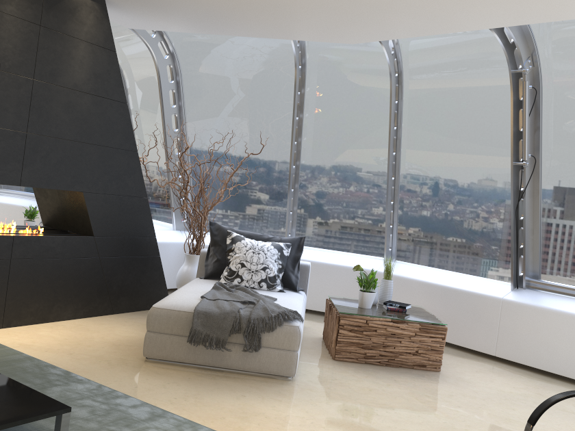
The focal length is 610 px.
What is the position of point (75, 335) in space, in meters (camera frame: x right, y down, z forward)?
(-1.74, 0.98, 5.05)

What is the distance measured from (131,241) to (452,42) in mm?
3784

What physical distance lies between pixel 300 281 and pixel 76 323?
2191 millimetres

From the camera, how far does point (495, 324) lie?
5964mm

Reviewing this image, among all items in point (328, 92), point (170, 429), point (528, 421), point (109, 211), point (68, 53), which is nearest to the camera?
point (528, 421)

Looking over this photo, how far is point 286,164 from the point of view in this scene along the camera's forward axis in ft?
24.6

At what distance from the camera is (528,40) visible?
5.51 meters

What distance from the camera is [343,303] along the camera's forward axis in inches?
225

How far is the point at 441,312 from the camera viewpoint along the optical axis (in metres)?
6.39

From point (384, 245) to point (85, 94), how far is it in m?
3.93

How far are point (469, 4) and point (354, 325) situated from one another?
2737 millimetres

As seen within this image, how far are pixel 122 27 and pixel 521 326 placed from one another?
525 cm

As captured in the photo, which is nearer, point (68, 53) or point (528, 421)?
point (528, 421)

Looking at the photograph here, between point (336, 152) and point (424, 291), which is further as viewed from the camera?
point (336, 152)

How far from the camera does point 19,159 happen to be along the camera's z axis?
491 cm

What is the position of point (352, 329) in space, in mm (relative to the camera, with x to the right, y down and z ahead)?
(564, 981, 5242)

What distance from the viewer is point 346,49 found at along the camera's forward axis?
22.1 feet

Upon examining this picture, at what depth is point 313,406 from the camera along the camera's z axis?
403 cm

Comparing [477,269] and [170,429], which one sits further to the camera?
[477,269]

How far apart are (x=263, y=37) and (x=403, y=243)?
2.98 metres

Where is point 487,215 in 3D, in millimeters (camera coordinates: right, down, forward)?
(2140, -4, 6435)

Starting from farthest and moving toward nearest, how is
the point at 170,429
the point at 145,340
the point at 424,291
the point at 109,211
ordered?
the point at 424,291, the point at 109,211, the point at 145,340, the point at 170,429

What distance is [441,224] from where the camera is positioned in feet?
22.6
